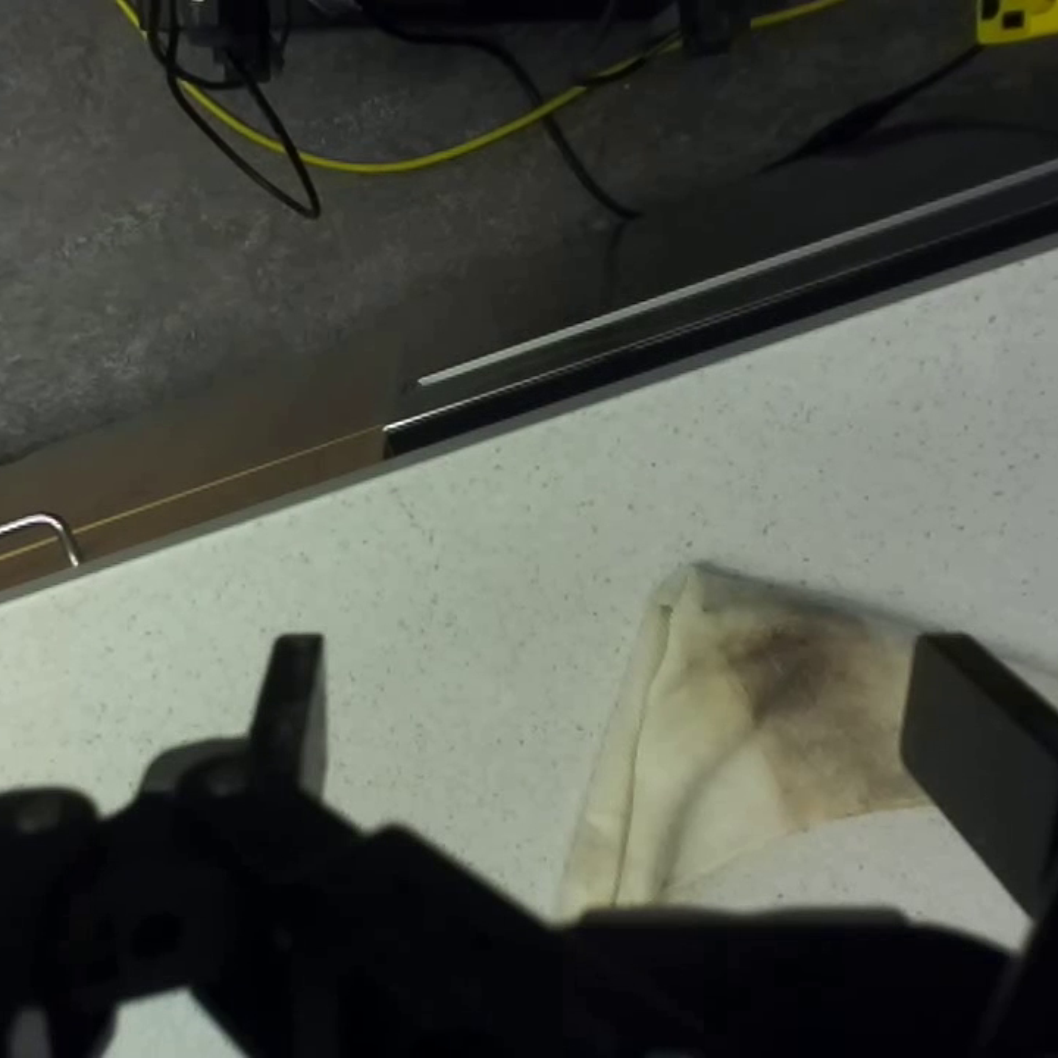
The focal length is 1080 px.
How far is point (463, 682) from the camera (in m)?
0.48
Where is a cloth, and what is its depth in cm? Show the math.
Position in the image: (754, 725)
Opposite edges: (606, 732), (881, 809)
Apparent size = √((881 - 606)² + (809 - 732)²) = 286 px
Actual size ≈ 11.9 cm
Depth = focal length · actual size / apparent size = 1080 · 11.9 / 286 = 44.9 cm
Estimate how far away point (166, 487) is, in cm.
63.2
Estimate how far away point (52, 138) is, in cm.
130.7
